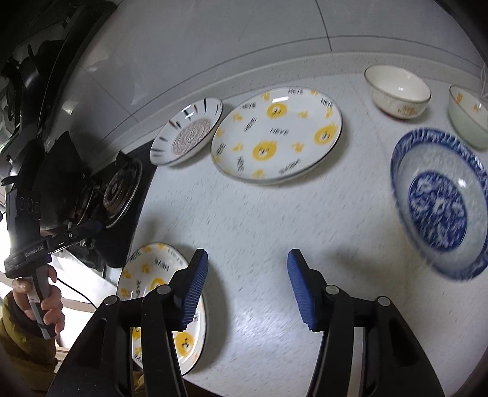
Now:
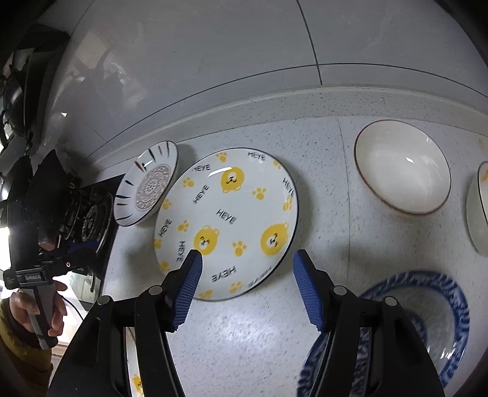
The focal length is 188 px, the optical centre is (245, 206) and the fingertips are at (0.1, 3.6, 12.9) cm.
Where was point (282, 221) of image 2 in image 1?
[328, 124]
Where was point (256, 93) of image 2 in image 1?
[281, 59]
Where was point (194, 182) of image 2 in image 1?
[243, 117]
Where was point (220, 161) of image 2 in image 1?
[264, 99]
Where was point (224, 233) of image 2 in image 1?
[281, 142]
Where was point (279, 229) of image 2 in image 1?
[328, 128]
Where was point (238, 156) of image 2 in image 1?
[279, 94]
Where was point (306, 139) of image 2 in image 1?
[326, 87]
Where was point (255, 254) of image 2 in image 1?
[312, 147]
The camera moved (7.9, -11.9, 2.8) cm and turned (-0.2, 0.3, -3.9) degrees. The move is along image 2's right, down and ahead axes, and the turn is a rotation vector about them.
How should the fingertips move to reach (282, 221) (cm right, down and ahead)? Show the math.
Same point in image 1: (328, 124)
Lens distortion: too large to triangulate
Depth ≈ 18.8 cm
Right of the camera = (x − centre x) × depth ÷ focal length = (282 − 245) × 18.8 ÷ 188 = 3.7 cm
Down from the camera = (y − centre y) × depth ÷ focal length = (221 − 206) × 18.8 ÷ 188 = 1.5 cm
From the fingertips = (right, down, depth) − fingertips = (3.7, 1.5, 18.8) − (0.1, 3.6, 12.9) = (3.6, -2.1, 5.9) cm
Between the fingers? no
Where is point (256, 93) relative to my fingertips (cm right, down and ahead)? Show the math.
Same point in image 1: (281, 59)
Lens distortion: too large to triangulate
Depth ≈ 27.6 cm
Right of the camera ≈ 1.8 cm
Down from the camera ≈ -18.9 cm
From the fingertips = (right, down, depth) − fingertips = (1.8, -18.9, 27.6) − (0.1, 3.6, 12.9) = (1.7, -22.5, 14.7) cm
Between the fingers? no
